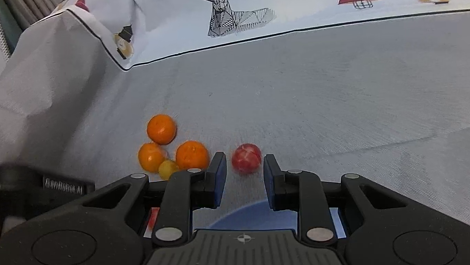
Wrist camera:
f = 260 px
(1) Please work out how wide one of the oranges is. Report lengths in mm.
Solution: about 39 mm
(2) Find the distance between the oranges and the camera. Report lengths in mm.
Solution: about 310 mm
